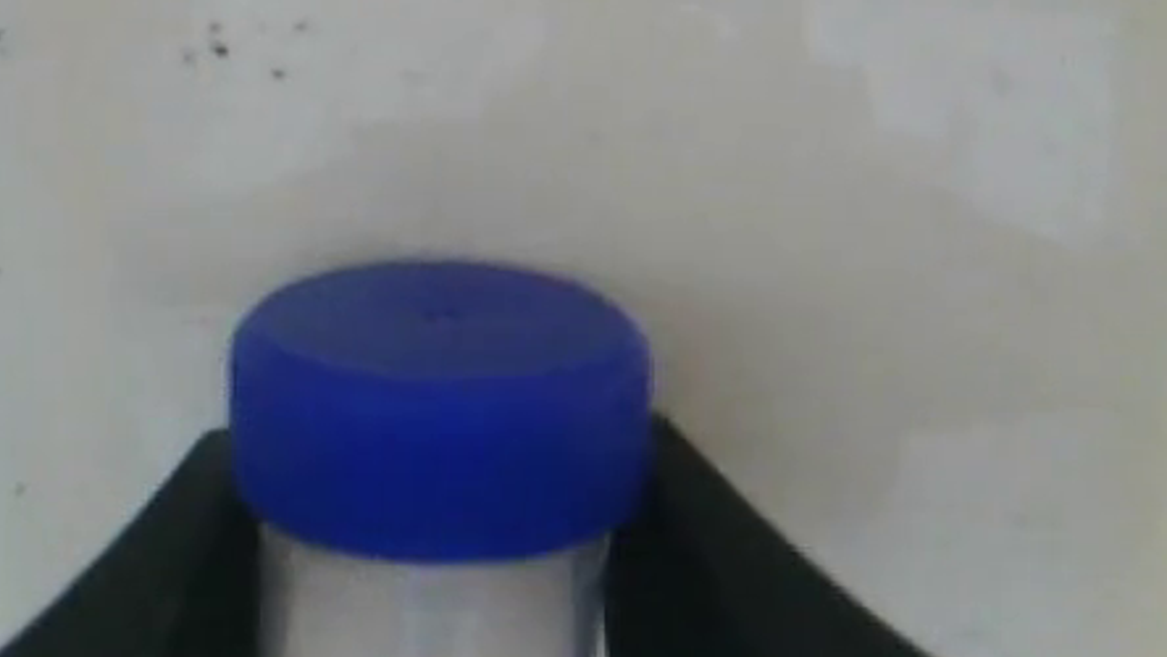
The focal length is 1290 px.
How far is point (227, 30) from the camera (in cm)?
11.4
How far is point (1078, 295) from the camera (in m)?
0.109
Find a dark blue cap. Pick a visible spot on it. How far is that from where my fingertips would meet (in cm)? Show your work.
Where the fingertips would meet: pixel (432, 518), depth ≈ 12.0 cm
Dark blue cap: pixel (427, 411), depth ≈ 9.2 cm
Ahead = object depth - fingertip depth = 9.2 - 12.0 = -2.8 cm
Right of the fingertips ≈ 0.0 cm
Down from the fingertips ≈ -1.5 cm
Distance = sqrt(ahead^2 + right^2 + down^2) = sqrt((-2.8)^2 + 0.0^2 + (-1.5)^2) = 3.2 cm
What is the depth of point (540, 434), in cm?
9.4
